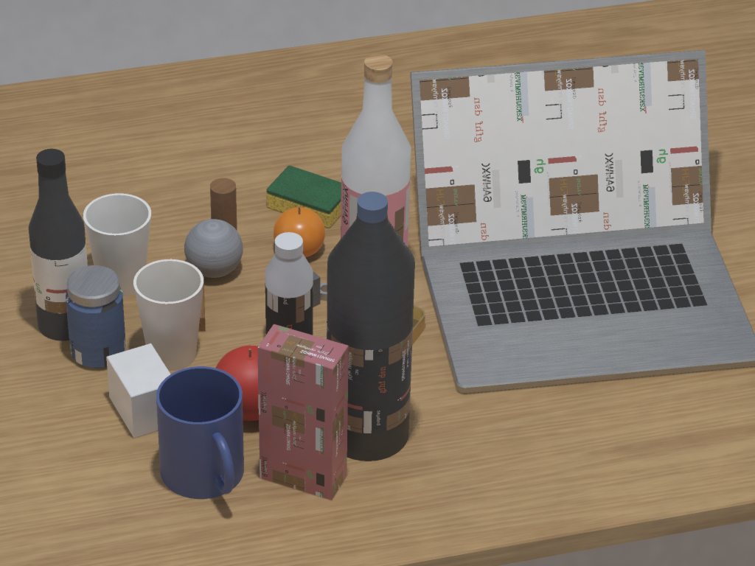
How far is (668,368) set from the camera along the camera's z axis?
2617 mm

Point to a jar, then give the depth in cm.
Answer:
(95, 315), 256.0 cm

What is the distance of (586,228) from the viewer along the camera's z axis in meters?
2.780

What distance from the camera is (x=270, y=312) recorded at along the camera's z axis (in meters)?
2.606

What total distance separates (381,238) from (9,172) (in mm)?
700

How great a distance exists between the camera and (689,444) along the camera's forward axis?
100.01 inches

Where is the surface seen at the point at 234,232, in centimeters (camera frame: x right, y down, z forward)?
(-16.2, -5.7, 271.3)

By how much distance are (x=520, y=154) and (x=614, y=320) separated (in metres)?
0.228

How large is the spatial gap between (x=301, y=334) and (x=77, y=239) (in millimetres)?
324

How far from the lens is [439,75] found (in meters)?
2.722

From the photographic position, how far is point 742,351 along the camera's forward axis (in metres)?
2.639

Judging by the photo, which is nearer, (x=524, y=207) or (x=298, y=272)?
(x=298, y=272)

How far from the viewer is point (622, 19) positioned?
10.385 feet

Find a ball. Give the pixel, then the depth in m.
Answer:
(214, 247), 2.693 m

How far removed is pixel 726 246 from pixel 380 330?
57.9cm

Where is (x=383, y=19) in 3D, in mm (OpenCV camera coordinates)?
(12, -489, 4442)

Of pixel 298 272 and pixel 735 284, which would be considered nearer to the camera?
pixel 298 272

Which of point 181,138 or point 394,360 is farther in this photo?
point 181,138

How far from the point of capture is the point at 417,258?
9.095 feet
